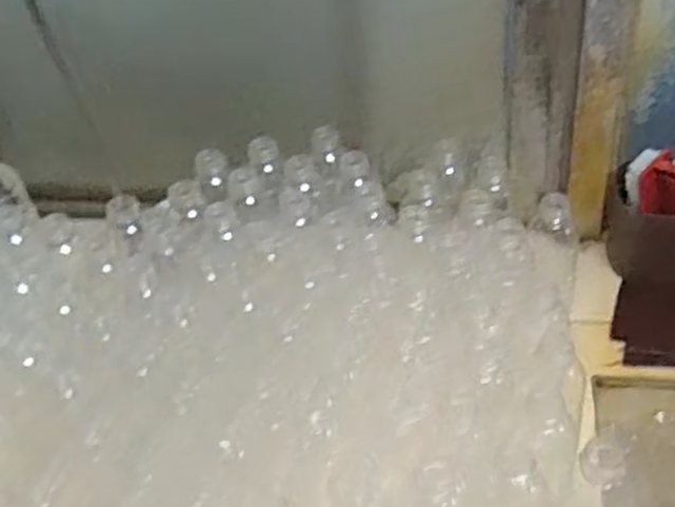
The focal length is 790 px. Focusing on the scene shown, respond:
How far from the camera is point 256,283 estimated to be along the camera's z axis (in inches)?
29.87

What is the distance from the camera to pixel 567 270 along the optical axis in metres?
0.819

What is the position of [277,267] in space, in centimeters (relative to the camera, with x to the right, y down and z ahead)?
(-5.5, 1.3, 77.2)

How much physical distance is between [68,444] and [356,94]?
508mm

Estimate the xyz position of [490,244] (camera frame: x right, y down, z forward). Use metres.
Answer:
(0.154, -0.010, 0.780)

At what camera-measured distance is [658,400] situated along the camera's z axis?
0.861m

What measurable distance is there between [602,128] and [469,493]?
48.7cm

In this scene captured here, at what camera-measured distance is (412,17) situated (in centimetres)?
88.2

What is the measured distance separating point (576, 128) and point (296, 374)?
1.490 ft

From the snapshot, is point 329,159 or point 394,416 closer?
point 394,416

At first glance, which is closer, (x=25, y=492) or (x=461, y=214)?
(x=25, y=492)

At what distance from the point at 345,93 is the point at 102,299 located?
0.372 metres

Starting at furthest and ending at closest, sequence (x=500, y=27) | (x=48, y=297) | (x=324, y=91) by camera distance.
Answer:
(x=324, y=91) > (x=500, y=27) > (x=48, y=297)

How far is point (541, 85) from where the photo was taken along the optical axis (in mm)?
879

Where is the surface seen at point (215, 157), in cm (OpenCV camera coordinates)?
(-13.2, -10.6, 89.9)

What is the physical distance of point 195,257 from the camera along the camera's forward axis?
31.24 inches

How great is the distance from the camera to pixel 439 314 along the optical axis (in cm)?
69.5

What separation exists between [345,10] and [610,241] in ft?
1.390

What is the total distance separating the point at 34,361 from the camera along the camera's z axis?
2.356 feet

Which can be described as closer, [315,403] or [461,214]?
[315,403]

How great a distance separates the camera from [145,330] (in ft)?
2.400

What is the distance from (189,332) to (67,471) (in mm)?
152

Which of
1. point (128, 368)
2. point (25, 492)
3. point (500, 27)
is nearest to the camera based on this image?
point (25, 492)
